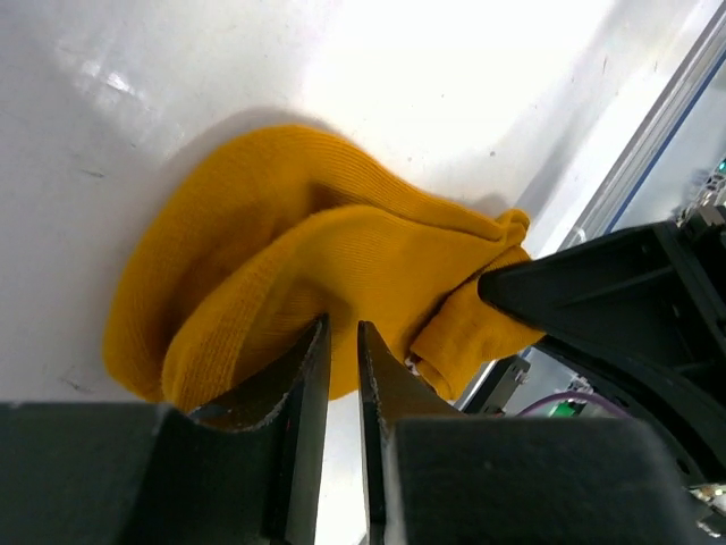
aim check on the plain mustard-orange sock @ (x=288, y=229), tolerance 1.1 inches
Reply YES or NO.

NO

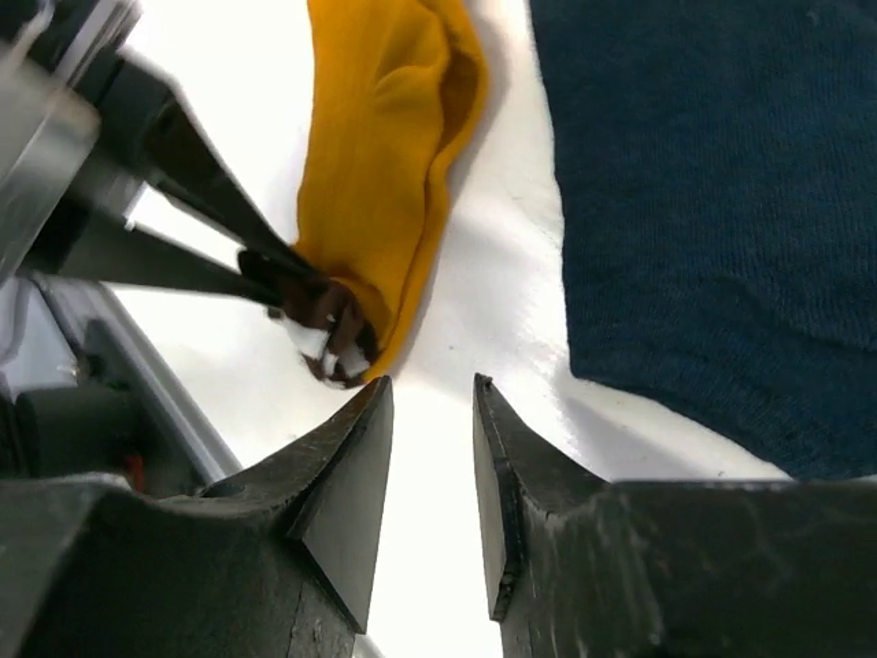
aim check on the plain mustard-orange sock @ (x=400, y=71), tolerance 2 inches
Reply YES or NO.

YES

